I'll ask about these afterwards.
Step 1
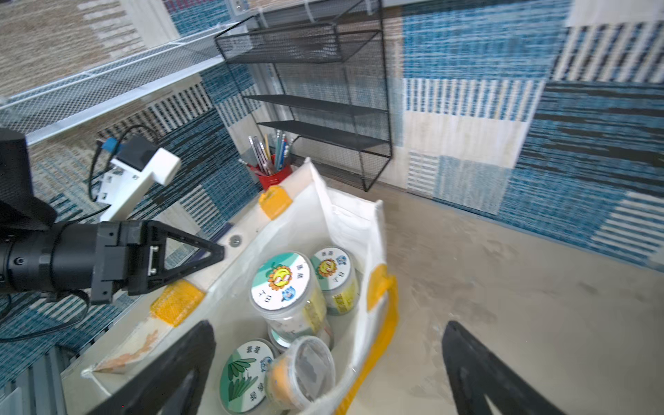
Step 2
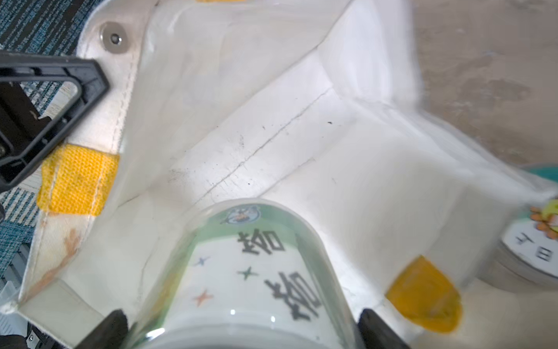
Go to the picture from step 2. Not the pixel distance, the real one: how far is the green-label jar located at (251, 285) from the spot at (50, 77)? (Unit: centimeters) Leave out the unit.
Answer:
14.5
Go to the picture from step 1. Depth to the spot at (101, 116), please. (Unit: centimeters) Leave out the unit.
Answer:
46.4
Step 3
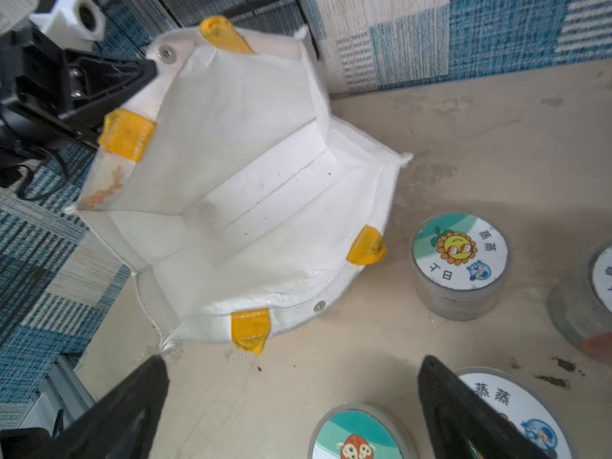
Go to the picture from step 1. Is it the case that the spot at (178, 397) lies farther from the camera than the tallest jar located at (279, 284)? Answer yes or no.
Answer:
No
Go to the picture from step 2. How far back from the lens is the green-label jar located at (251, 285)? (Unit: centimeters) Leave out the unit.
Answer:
7.5
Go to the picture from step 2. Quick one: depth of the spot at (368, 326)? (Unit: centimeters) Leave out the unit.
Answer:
9.1
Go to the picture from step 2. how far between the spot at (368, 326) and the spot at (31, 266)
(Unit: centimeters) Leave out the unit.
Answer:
18.6
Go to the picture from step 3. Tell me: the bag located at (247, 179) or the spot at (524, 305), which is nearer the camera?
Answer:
spot at (524, 305)
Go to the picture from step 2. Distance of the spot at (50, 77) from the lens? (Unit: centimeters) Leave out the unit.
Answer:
12.2
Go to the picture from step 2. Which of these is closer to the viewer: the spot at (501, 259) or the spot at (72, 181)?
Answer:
spot at (72, 181)
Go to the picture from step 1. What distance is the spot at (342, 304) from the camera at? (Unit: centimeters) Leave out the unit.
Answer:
38.9
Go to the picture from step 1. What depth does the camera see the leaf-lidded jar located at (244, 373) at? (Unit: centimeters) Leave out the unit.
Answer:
30.8
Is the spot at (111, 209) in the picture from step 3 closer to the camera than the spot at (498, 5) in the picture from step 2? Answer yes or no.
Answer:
Yes
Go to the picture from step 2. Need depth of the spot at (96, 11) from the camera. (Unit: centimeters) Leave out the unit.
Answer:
12.2
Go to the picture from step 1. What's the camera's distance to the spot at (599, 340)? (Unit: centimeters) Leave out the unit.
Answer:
31.9
